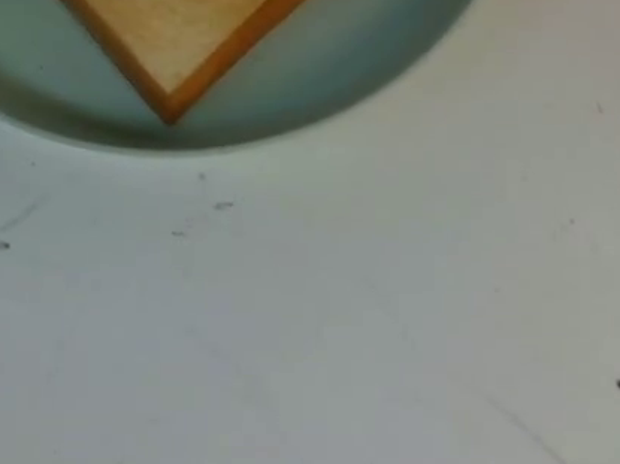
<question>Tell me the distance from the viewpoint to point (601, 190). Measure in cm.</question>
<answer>around 35.6 centimetres</answer>
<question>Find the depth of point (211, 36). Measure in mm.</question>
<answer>around 337 millimetres</answer>
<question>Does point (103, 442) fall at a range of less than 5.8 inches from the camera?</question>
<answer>no</answer>
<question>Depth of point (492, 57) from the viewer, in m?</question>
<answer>around 0.364 metres</answer>
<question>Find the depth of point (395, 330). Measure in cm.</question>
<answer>around 34.4 centimetres</answer>
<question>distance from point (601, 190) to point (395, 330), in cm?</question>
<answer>around 6.6 centimetres</answer>
